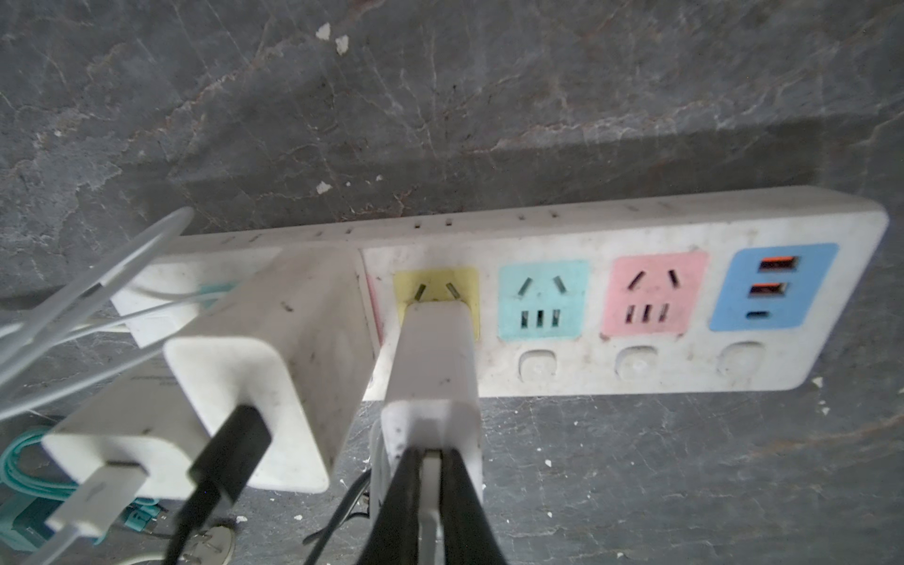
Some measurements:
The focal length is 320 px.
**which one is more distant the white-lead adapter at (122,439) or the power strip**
The power strip

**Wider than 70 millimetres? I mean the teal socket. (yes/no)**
No

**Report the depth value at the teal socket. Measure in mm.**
126 millimetres

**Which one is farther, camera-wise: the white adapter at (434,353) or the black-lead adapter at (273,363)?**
The white adapter

